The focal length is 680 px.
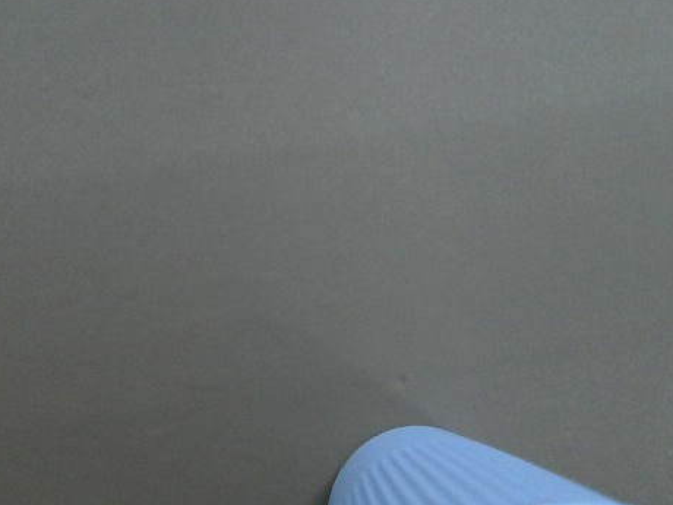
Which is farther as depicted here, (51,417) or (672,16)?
(672,16)

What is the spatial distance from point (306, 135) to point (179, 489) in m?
0.118

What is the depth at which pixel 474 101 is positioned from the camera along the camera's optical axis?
0.723 feet

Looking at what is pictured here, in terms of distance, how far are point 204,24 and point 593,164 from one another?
0.132 meters

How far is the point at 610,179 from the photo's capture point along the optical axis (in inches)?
8.87

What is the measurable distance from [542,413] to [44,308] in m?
0.161

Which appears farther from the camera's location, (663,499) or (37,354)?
(663,499)

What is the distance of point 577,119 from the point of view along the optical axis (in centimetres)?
22.4

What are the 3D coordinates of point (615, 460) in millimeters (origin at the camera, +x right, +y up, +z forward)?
(90, -67, 227)

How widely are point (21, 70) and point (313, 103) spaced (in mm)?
91

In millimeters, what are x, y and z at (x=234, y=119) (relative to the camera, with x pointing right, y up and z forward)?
(-32, 42, 212)

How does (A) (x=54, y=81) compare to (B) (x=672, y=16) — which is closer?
(A) (x=54, y=81)

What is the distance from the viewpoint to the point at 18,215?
8.07 inches

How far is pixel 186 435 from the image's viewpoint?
0.693 feet

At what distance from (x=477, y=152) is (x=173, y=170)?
0.317 feet

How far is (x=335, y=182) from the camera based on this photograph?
21.6cm

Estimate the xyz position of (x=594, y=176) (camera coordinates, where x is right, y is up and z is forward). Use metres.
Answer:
(0.083, 0.024, 0.225)

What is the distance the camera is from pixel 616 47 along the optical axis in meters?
0.225

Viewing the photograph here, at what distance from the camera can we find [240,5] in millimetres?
212

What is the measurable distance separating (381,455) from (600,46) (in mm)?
148

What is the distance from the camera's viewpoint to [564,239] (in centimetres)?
22.4
